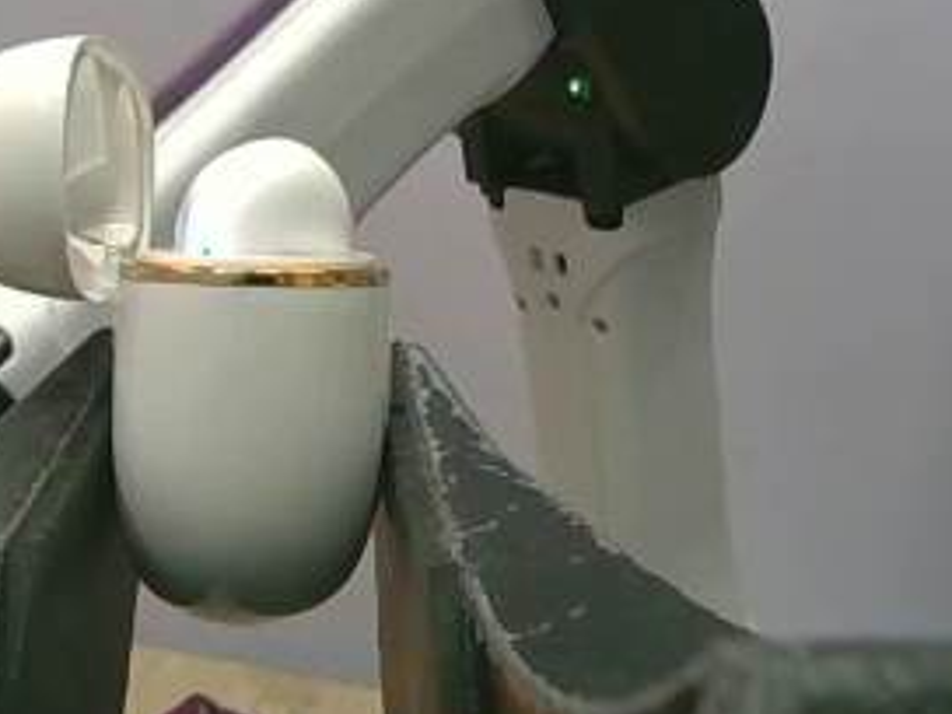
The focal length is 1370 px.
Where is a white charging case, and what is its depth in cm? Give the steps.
Position in the image: (253, 323)
Endpoints: (50, 43), (349, 570)
Size in pixels = sqrt((349 - 50)**2 + (570 - 43)**2) = 606 px
Real size ~ 5.2 cm
Distance from the camera = focal length * real size / size in pixels = 1370 * 5.2 / 606 = 11.8 cm
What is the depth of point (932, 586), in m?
0.761
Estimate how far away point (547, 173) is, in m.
0.430
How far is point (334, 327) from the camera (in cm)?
11.7
